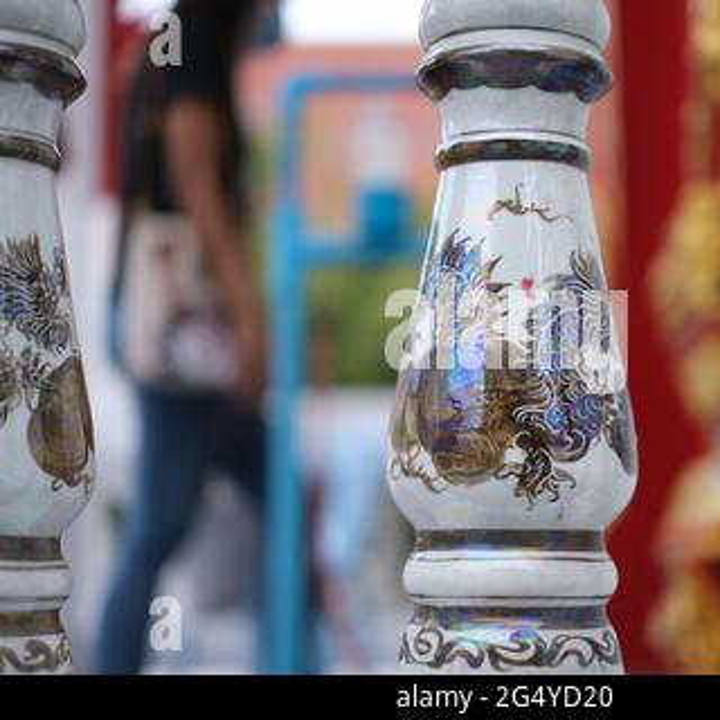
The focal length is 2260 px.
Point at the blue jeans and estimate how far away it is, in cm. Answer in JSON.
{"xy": [172, 502], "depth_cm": 438.2}
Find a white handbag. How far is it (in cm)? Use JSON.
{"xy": [174, 311], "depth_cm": 475.4}
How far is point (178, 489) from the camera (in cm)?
440.9
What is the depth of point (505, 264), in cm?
207.3
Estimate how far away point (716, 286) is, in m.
3.742
